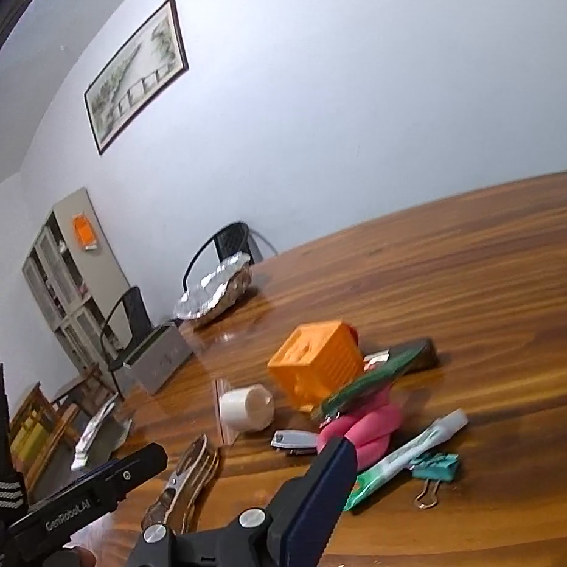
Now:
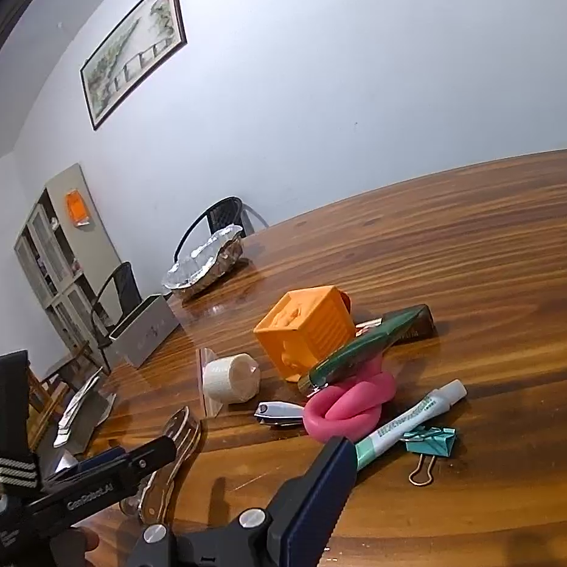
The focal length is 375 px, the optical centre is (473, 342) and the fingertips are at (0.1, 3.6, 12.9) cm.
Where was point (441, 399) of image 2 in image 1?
[444, 427]
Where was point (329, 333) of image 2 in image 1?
[339, 366]
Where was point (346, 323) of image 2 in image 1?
[355, 357]
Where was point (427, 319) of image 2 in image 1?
[430, 353]
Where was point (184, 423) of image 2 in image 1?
[202, 450]
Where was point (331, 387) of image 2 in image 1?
[343, 417]
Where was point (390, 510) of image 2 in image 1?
[398, 531]
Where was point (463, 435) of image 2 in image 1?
[465, 460]
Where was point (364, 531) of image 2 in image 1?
[375, 549]
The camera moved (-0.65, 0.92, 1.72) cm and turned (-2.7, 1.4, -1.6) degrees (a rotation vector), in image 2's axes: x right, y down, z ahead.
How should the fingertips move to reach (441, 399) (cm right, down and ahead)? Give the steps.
Same point in image 1: (444, 427)
Lens distortion: small
Without the rotation = (444, 427) rotated by (2.7, -1.4, 1.6) degrees = (433, 408)
Parallax in y = 408 - 399 = 9 px, too small to triangulate
Depth ≈ 21.4 cm
Right of the camera = (x - centre x) * depth / focal length = (441 - 473) * 21.4 / 375 = -1.8 cm
Down from the camera = (y - centre y) * depth / focal length = (399 - 342) * 21.4 / 375 = 3.3 cm
Offset = (right, down, depth) - fingertips = (-1.8, 3.3, 21.4) - (0.1, 3.6, 12.9) = (-1.9, -0.3, 8.5) cm
Between the fingers? no
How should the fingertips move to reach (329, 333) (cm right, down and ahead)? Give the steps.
Same point in image 1: (339, 366)
Lens distortion: too large to triangulate
Depth ≈ 25.8 cm
Right of the camera ≈ -10.5 cm
Down from the camera ≈ -0.7 cm
Offset = (right, down, depth) - fingertips = (-10.5, -0.7, 25.8) - (0.1, 3.6, 12.9) = (-10.6, -4.3, 12.9) cm
Between the fingers? no
